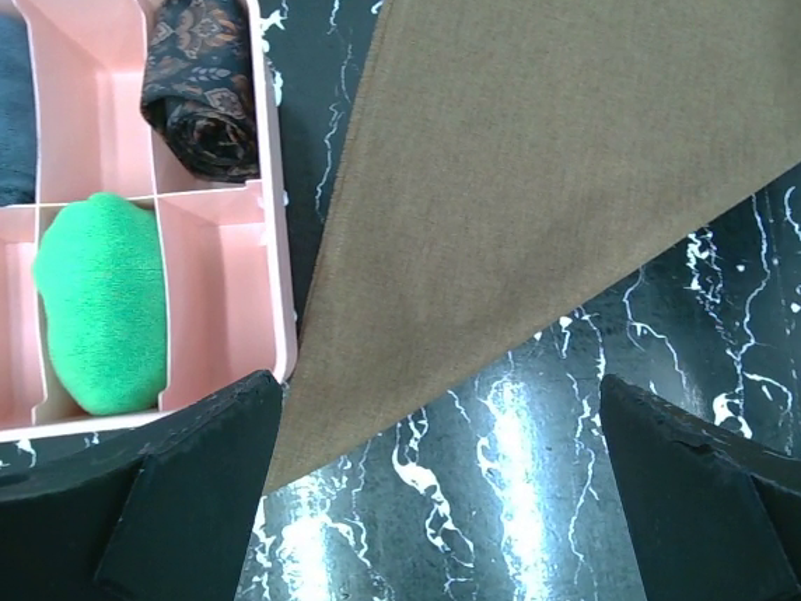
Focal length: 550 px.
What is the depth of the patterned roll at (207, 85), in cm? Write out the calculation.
Real size ≈ 5.4 cm
Endpoints: (142, 90), (251, 82)
Apparent size = sqrt((251 - 142)^2 + (90 - 82)^2) = 109 px
Distance from the camera = focal length * real size / apparent size = 550 * 5.4 / 109 = 27.2 cm
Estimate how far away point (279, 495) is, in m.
0.344
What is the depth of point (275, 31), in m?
0.372
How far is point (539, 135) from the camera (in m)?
0.378
